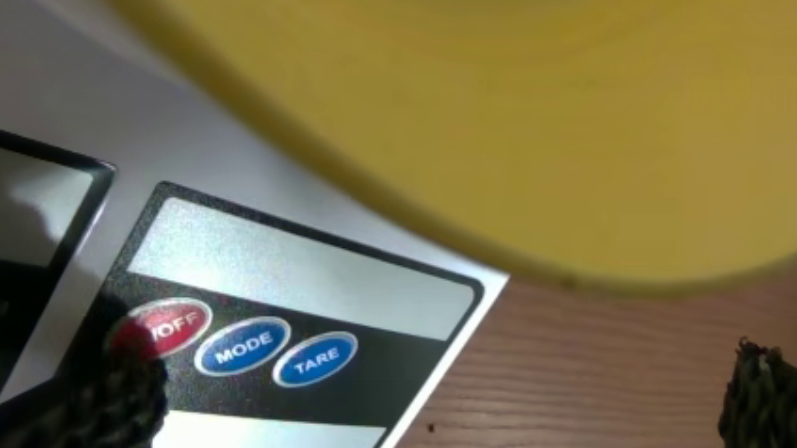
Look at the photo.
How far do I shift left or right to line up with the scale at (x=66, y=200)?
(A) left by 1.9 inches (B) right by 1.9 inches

(A)

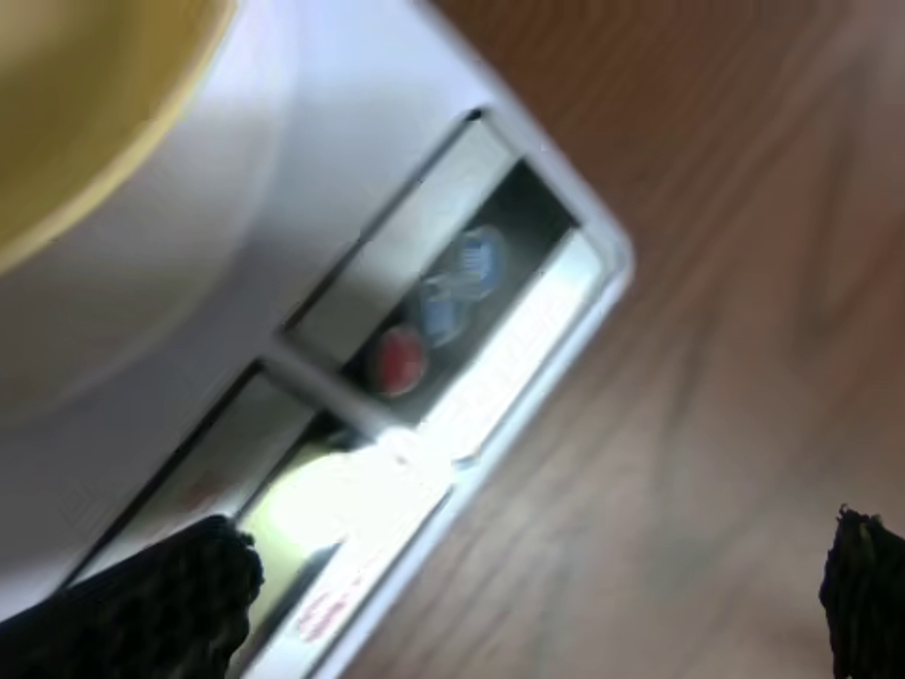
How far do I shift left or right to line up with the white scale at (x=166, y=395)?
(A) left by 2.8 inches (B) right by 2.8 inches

(A)

